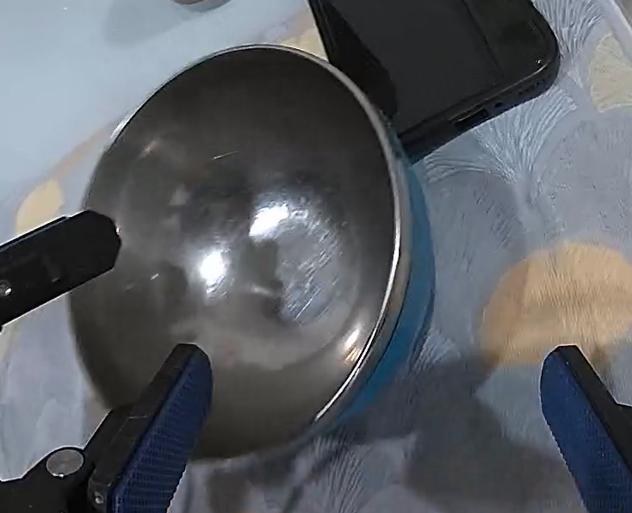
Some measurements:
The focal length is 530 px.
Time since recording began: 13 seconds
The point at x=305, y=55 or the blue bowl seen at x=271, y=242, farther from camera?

blue bowl seen at x=271, y=242

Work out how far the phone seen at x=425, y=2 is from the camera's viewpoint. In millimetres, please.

186

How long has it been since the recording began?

It has been 13 seconds since the recording began.

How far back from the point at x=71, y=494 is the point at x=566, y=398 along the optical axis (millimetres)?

28

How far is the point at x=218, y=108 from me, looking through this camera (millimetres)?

167

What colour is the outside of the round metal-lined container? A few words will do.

Blue, with a silvery rim

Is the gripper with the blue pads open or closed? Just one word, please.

Open

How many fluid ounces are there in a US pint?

There are 16 US fluid ounces in a US pint.

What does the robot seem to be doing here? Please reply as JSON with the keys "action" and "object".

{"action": "apparently reaching to grasp or move", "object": "bowl"}

